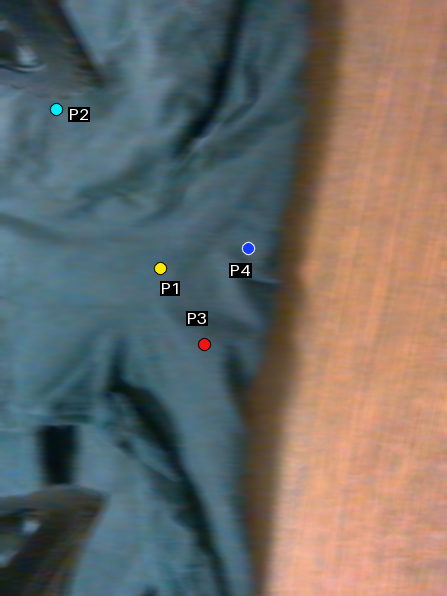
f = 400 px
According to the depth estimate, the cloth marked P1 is 22.2 centimeters from the camera.
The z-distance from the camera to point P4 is 21.1 centimeters.
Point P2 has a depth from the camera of 23.5 centimeters.
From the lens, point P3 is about 20.9 centimeters away.
